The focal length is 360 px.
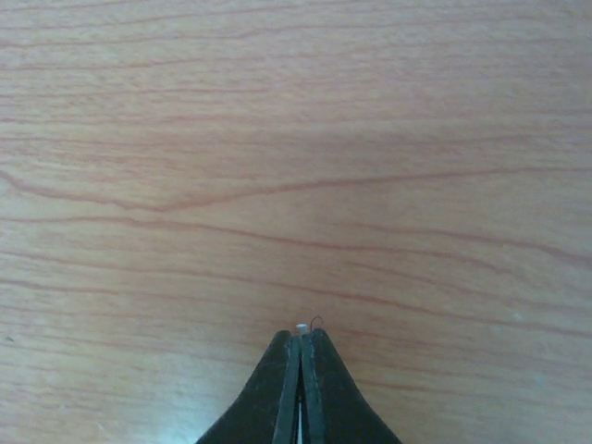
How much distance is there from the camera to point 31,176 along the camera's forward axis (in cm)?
11.1

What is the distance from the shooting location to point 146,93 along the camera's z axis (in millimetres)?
109

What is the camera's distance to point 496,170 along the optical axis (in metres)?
0.097

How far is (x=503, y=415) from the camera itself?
3.66 inches

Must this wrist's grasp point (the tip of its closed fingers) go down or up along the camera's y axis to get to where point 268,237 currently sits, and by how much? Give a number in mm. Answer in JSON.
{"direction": "up", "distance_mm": 29}

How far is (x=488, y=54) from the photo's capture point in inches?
3.92

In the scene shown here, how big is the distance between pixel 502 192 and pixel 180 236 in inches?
3.54

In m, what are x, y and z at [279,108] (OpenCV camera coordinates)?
(-0.005, -0.032, 0.104)

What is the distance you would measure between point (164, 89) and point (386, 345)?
0.321 feet

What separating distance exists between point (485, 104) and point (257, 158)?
0.065 m

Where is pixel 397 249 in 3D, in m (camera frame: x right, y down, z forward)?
(0.027, 0.008, 0.098)

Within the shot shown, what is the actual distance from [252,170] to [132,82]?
0.047 meters

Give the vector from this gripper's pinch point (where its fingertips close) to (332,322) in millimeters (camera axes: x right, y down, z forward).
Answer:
(9, -6, 3)

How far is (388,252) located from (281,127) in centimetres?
4.6

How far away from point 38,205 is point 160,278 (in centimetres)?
4.6

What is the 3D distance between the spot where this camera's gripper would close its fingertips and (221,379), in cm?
2.5

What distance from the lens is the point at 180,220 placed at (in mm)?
105

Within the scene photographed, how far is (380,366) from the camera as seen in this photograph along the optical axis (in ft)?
0.318

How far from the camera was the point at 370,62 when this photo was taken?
10.3 centimetres

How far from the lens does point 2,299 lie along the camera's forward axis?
109 millimetres

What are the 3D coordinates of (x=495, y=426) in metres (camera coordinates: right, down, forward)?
(0.052, 0.053, 0.093)

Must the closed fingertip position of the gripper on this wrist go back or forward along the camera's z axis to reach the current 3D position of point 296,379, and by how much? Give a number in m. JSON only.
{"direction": "back", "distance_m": 0.030}
